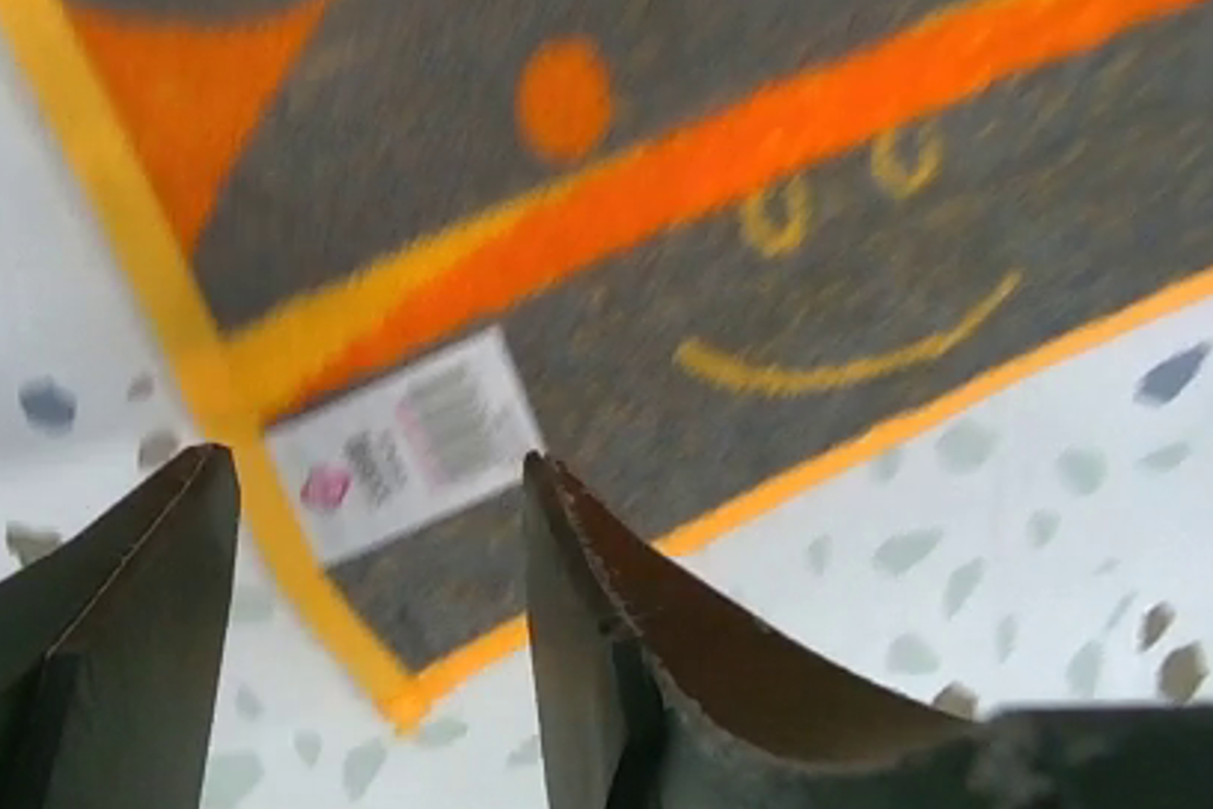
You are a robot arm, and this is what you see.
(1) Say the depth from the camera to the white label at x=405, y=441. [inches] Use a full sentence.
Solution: The white label at x=405, y=441 appears at a camera distance of 8.5in.
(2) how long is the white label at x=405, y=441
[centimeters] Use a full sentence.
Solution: Lengthwise, the white label at x=405, y=441 comes in at around 4.7cm.
